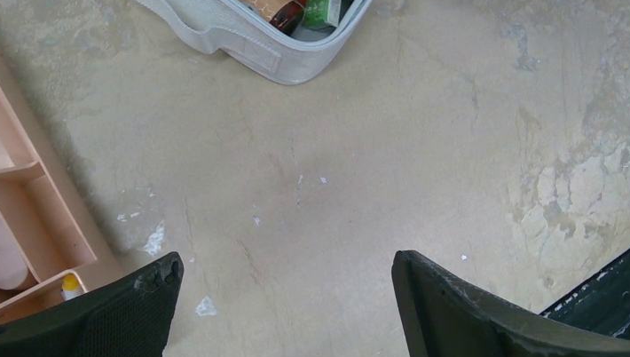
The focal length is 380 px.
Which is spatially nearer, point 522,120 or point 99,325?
point 99,325

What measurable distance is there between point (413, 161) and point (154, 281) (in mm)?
303

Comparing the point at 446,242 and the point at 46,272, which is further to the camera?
the point at 446,242

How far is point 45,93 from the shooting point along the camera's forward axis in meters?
0.307

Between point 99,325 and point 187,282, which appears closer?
point 99,325

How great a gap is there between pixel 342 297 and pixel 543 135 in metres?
0.287

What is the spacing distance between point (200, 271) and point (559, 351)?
0.299 meters

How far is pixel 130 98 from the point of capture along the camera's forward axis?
12.69 inches

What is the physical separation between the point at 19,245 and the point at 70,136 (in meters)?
0.104

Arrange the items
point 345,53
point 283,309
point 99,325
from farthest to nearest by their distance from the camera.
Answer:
point 345,53 > point 283,309 > point 99,325

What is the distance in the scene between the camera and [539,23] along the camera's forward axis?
1.435 ft

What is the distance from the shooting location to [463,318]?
3.76 inches

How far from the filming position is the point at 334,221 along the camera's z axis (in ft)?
1.161

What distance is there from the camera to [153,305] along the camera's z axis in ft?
0.394

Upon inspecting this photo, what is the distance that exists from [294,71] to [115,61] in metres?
0.150

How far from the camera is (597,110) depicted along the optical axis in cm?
44.6

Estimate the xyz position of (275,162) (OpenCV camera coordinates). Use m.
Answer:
(-0.036, -0.014, 0.346)

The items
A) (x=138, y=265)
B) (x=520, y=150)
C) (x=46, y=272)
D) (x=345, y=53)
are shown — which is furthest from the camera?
(x=520, y=150)

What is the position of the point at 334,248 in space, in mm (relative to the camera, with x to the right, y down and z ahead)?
(18, 65, 351)

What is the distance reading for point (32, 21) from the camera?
1.019 ft

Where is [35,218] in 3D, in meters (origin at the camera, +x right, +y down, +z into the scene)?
(-0.201, 0.029, 0.271)

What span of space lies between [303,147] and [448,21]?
211 mm

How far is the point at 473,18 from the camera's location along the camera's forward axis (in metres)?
0.416
